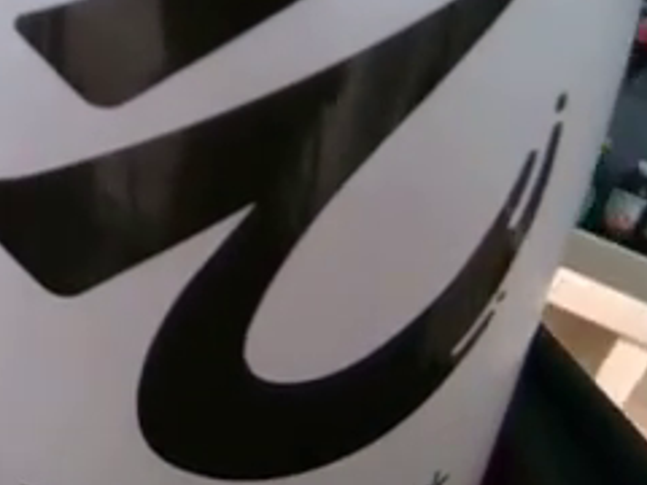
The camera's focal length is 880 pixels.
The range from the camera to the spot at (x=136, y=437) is 70 millimetres.
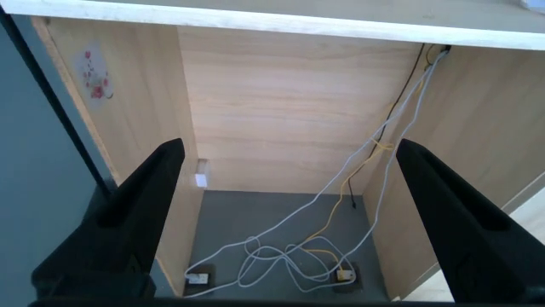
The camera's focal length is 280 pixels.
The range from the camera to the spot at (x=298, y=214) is 1232 millimetres.
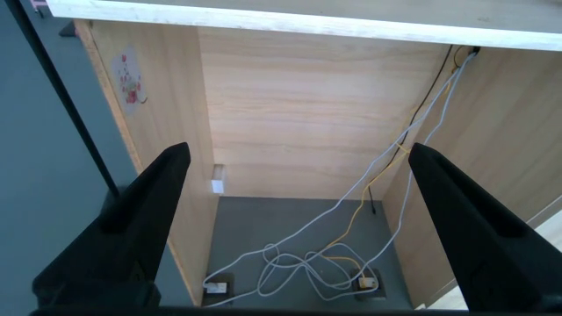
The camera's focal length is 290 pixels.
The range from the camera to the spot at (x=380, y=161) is 1132 millimetres.
